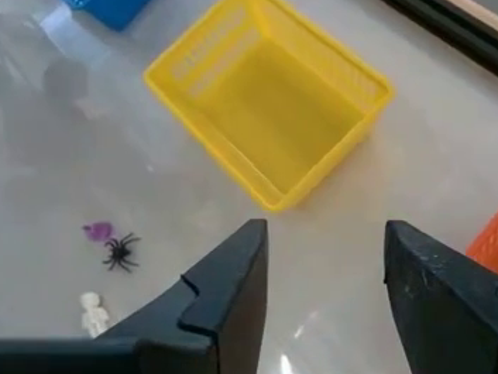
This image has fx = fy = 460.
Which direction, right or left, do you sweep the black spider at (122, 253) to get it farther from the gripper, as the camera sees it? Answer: Left
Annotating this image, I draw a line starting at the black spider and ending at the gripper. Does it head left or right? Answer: Right
